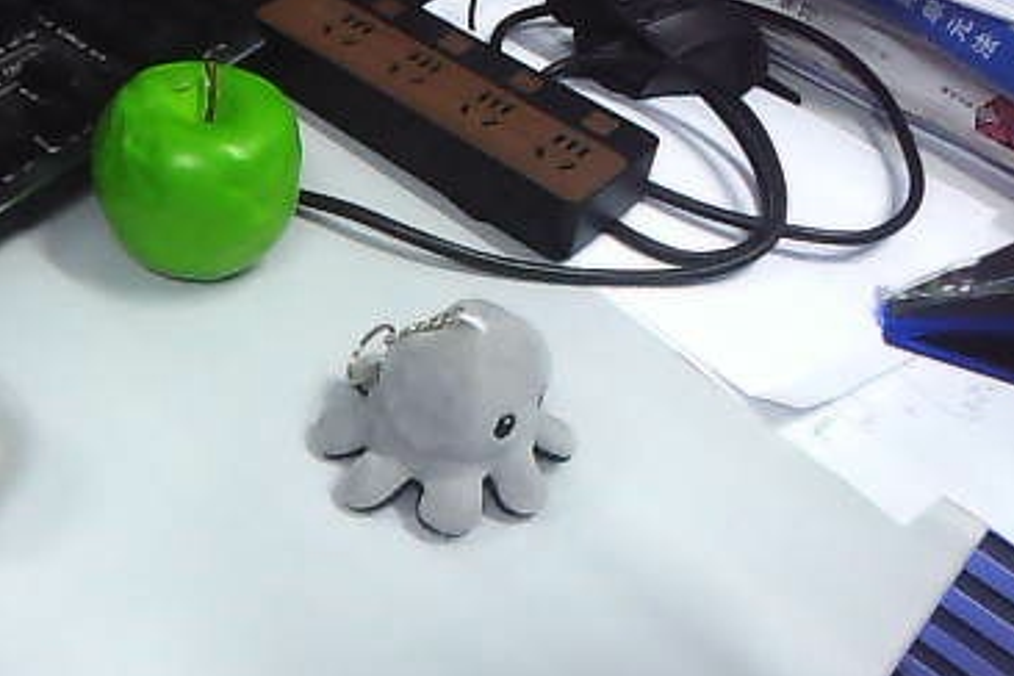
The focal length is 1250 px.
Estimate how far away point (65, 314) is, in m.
0.472
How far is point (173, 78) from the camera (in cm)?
47.4
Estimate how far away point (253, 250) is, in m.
0.484
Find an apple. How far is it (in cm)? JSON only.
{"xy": [198, 159], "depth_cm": 45.2}
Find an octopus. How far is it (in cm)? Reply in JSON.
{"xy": [444, 414], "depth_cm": 41.2}
